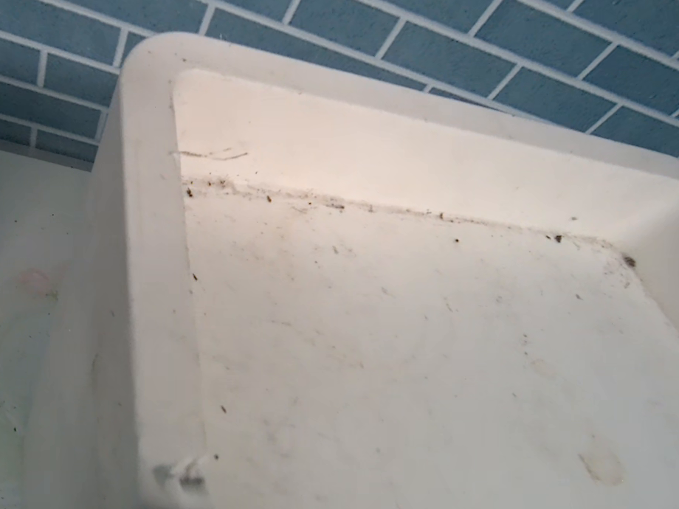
point (477, 489) distance from viewpoint: 0.145 m
farther from viewpoint point (60, 169) vs point (647, 107): point (647, 107)
farther target (point (333, 280), point (67, 150)): point (67, 150)
point (647, 107) ↔ point (333, 280) distance: 0.517 m
